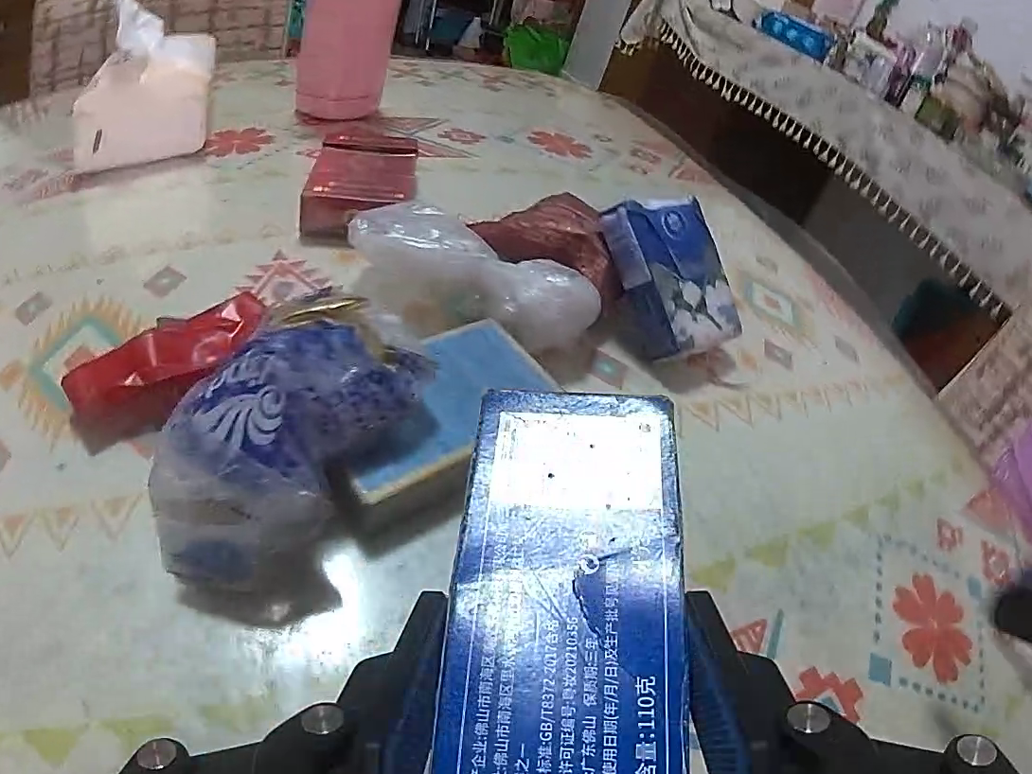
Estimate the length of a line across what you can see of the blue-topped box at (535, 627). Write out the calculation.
Actual size ≈ 4.5 cm
Opposite edges: (447, 627), (683, 627)
Size in pixels = 683 - 447 = 236 px
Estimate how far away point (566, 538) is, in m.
0.119
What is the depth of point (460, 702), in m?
0.094
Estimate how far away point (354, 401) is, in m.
0.150
